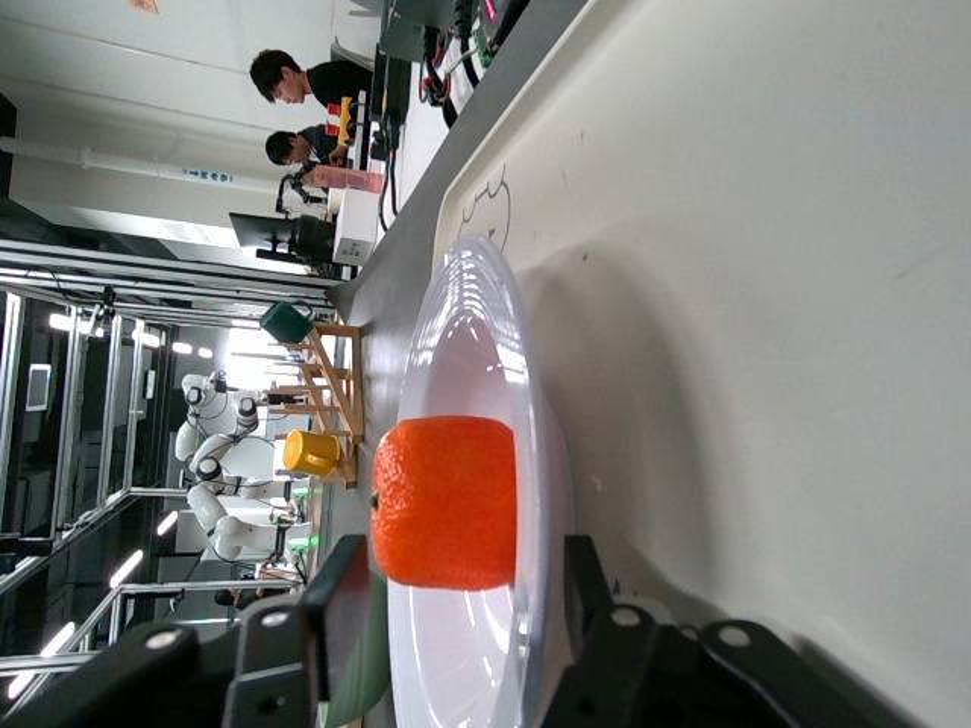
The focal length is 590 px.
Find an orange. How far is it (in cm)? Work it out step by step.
Position in the image: (448, 501)
Edges: (444, 416), (444, 587)
Apparent size = 587 - 416 = 171 px
Actual size ~ 5.8 cm
Depth = focal length * actual size / apparent size = 590 * 5.8 / 171 = 20.0 cm
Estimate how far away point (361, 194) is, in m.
1.117
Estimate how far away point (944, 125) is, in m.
0.090
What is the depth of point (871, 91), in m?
0.103
